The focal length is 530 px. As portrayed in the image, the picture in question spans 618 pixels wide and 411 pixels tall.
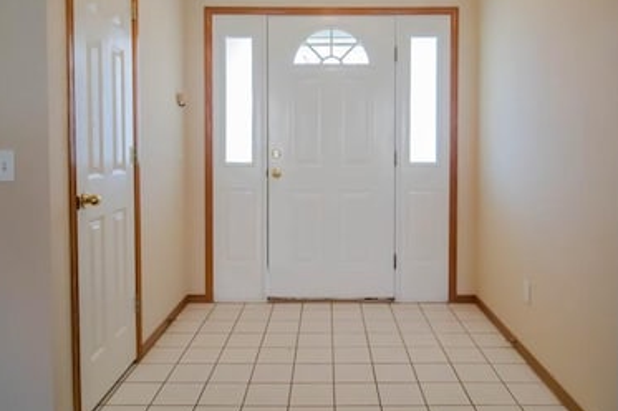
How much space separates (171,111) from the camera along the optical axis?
3369mm

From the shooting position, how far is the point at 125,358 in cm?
273

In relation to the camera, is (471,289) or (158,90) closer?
(158,90)

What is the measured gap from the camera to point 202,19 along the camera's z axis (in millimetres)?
3580

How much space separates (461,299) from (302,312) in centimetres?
113

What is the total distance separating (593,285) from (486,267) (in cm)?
144

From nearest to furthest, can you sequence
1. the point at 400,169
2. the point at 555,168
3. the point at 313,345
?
the point at 555,168 < the point at 313,345 < the point at 400,169

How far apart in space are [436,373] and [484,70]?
194 cm

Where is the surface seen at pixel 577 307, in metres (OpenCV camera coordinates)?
(1.14, 0.42, 2.28)

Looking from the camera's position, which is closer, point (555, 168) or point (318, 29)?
point (555, 168)

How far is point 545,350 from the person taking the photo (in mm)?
2622

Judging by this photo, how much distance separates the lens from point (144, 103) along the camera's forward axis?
2896 millimetres

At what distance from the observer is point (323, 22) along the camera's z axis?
357cm

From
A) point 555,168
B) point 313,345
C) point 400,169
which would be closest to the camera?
point 555,168

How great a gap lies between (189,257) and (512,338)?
2.16m

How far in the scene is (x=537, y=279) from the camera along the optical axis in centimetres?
271

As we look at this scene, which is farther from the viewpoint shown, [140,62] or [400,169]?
[400,169]

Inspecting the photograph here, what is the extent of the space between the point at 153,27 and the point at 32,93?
4.11 feet

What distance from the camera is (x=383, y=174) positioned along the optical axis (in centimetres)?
371

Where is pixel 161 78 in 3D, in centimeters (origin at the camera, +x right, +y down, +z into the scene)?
(-88, -77, 315)

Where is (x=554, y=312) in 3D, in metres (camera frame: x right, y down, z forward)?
(1.15, 0.49, 2.51)

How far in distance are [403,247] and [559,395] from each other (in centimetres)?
151

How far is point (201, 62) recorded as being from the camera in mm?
3620
